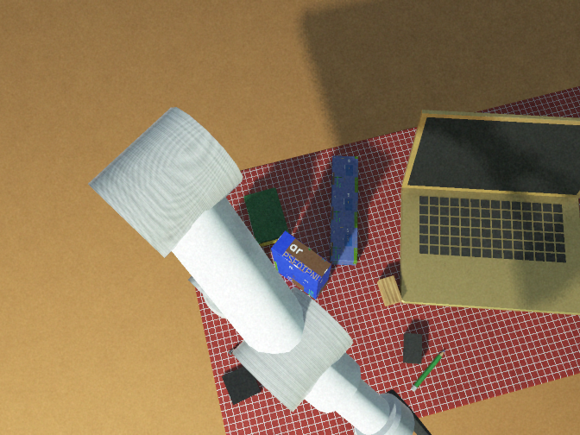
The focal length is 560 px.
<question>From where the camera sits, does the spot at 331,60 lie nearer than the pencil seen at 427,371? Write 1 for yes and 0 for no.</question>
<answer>0</answer>
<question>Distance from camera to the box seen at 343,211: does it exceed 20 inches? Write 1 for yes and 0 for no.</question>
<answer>1</answer>
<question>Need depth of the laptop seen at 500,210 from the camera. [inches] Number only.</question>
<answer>41.3</answer>
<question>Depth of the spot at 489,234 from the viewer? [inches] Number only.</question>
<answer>40.7</answer>
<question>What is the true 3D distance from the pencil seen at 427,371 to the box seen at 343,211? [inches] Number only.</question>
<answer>12.4</answer>
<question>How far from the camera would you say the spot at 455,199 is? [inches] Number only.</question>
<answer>41.6</answer>
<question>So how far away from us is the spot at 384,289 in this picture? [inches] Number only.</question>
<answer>39.1</answer>
